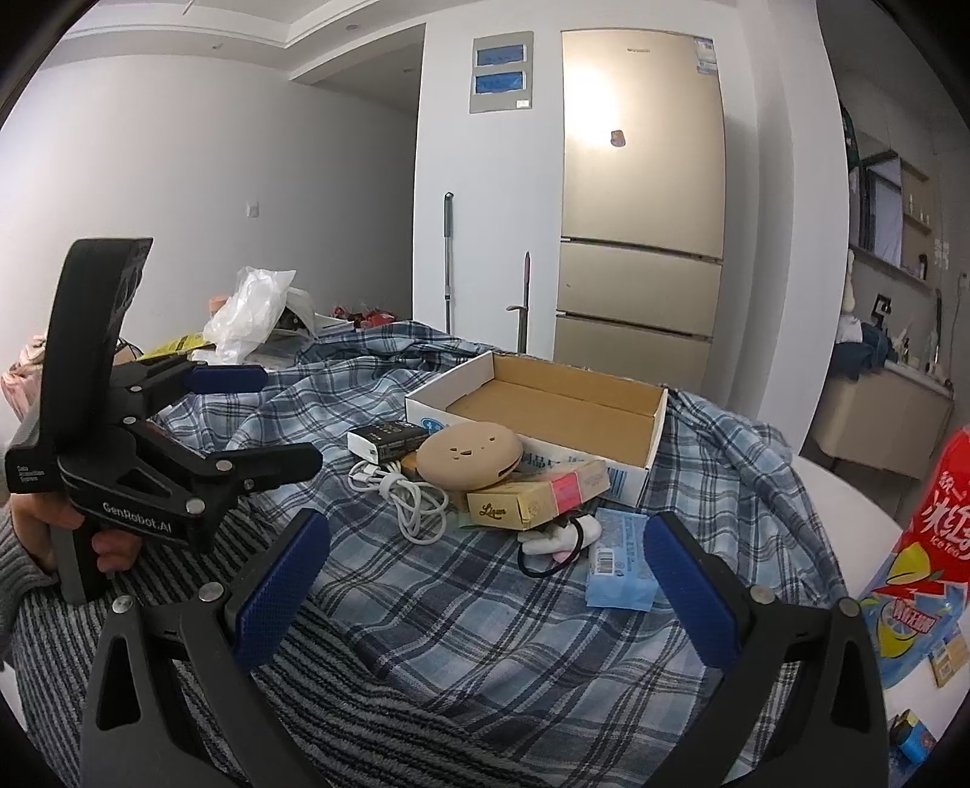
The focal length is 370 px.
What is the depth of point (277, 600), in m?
0.070
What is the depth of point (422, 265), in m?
1.941
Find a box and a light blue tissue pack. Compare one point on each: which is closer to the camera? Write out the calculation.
Box: at (520, 504), depth ≈ 21.5 cm
Light blue tissue pack: at (621, 581), depth ≈ 18.8 cm
Compare the depths: 18.8 < 21.5
Closer: light blue tissue pack
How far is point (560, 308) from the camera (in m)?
1.199
